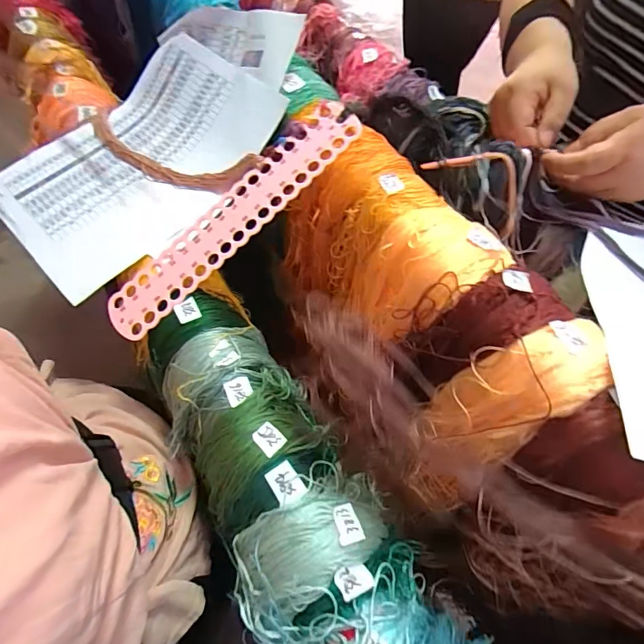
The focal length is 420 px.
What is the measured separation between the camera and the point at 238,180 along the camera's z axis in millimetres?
416

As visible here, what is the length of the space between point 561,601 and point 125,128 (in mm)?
617

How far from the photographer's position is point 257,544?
294 millimetres

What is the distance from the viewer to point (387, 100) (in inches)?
21.77

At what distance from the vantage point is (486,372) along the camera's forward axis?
292 millimetres

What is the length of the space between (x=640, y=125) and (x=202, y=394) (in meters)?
0.442

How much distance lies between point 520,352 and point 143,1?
0.793 m

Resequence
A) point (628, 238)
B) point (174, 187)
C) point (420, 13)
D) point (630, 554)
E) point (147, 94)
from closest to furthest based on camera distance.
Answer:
1. point (630, 554)
2. point (628, 238)
3. point (174, 187)
4. point (147, 94)
5. point (420, 13)

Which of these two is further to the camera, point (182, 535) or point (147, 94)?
point (147, 94)

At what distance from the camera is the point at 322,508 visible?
0.295m

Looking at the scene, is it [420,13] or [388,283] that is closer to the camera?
[388,283]

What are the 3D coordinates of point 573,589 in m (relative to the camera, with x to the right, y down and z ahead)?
(0.175, 0.185, 0.292)

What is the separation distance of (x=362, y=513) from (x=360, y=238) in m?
0.227

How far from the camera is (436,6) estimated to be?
1.278 meters

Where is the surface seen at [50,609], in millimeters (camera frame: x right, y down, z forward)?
(-127, 134, 197)

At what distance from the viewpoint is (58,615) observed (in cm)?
20.1

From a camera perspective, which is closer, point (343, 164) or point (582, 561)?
point (582, 561)

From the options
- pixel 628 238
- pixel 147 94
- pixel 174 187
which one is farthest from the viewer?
pixel 147 94

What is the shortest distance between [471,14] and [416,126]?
1.055 metres

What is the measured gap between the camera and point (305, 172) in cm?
39.0

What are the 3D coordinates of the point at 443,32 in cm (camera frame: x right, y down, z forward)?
(39.4, -93.5, 136.0)

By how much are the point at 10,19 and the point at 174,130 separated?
0.388 m

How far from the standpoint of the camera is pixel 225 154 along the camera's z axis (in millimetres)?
445
